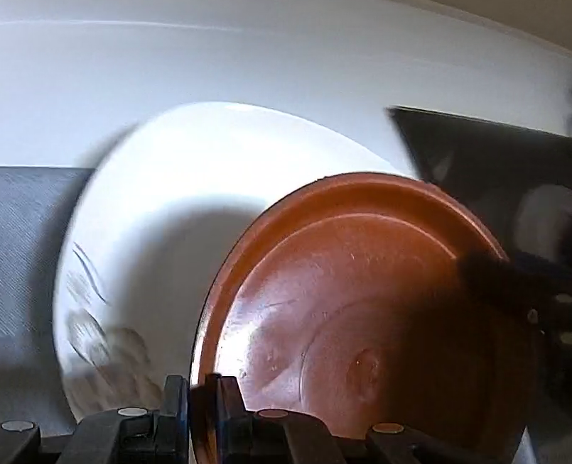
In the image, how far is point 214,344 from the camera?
0.147 metres

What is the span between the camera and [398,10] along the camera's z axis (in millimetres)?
403

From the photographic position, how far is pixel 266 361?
158 millimetres

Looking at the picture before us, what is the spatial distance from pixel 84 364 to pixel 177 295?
0.175 feet

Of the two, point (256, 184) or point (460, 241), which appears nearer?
point (460, 241)

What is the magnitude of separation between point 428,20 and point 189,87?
0.741 feet

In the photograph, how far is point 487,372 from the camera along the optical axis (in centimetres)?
18.2

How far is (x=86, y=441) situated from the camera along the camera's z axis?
8.2cm

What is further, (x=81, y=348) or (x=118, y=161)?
(x=118, y=161)

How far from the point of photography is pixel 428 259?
0.189 metres

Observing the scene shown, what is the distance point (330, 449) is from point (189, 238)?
16.2 cm

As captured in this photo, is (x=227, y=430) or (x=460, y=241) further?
(x=460, y=241)

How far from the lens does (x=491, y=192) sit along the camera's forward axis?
37.4cm

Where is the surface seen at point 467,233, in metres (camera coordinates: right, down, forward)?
(0.068, 0.000, 0.187)

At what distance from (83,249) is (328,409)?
11.7 cm

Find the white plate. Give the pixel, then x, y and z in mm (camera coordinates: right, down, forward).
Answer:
(163, 183), at (-57, -23, 241)

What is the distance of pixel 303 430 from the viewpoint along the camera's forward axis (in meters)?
0.097

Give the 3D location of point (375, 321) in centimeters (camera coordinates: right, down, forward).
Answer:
(3.1, 3.0, 17.7)
